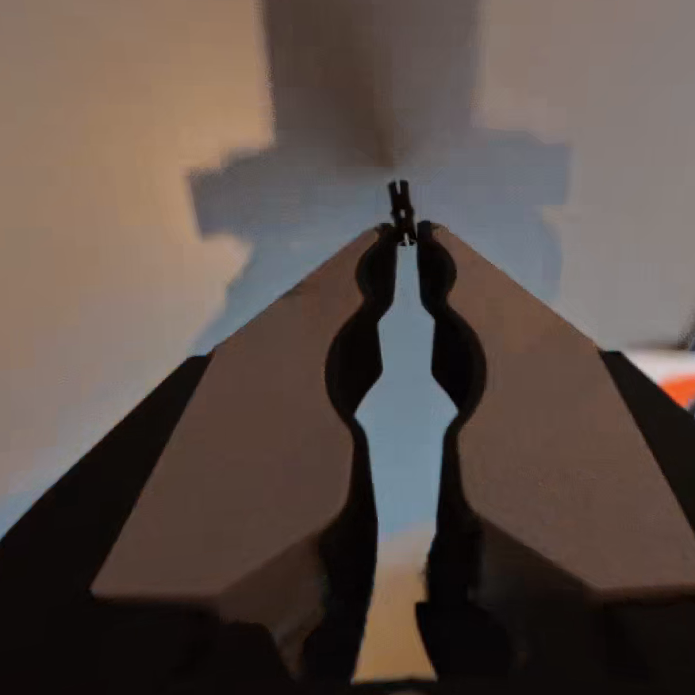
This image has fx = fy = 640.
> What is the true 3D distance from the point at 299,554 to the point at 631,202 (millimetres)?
roughly 140 mm
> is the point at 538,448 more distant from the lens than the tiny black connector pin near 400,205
no
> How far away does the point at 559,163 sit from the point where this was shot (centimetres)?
roughly 15.8 cm
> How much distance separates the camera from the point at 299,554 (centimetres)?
roughly 7.1 cm
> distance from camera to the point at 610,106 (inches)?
roughly 6.0 in
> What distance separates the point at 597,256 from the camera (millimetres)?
roughly 171 mm
